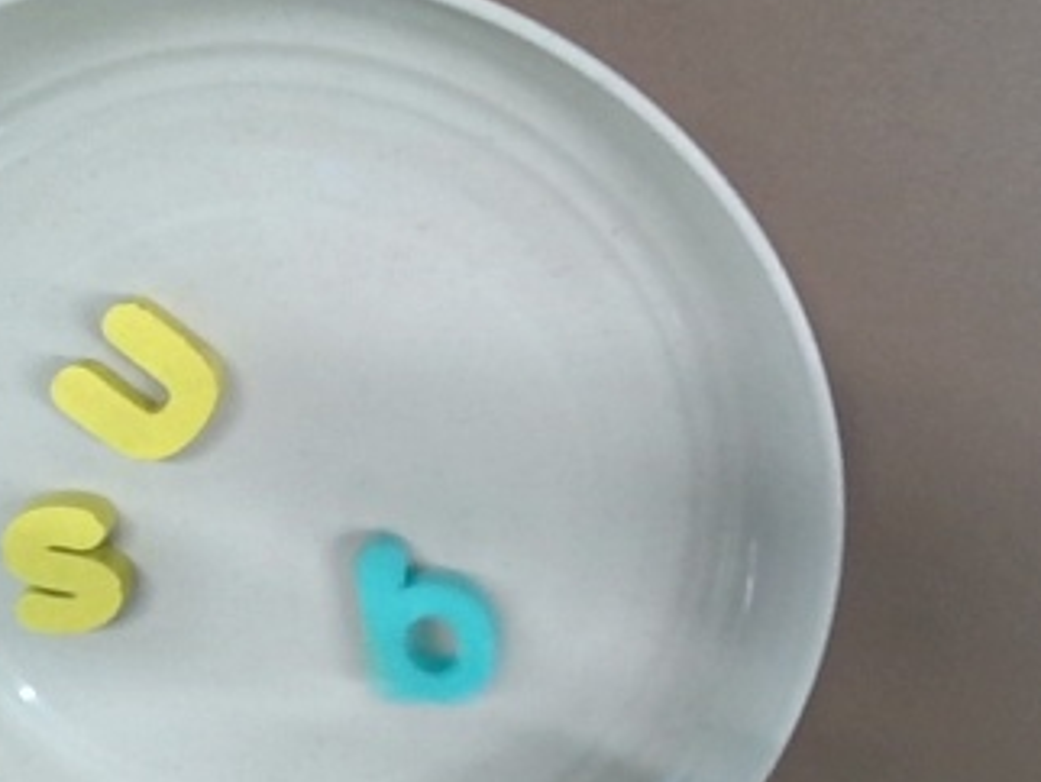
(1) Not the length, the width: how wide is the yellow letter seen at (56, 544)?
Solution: 19 mm
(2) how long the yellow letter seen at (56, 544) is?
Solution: 26 mm
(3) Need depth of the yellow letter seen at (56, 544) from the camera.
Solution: 222 mm
